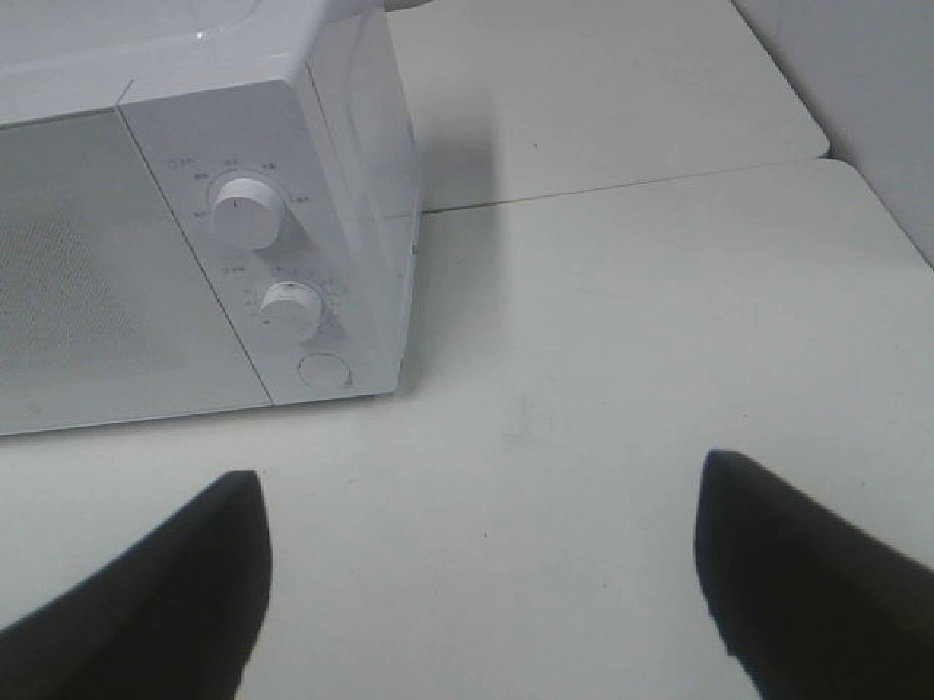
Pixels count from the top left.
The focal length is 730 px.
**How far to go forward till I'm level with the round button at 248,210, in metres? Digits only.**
0.288

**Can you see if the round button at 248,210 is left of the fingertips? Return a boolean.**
true

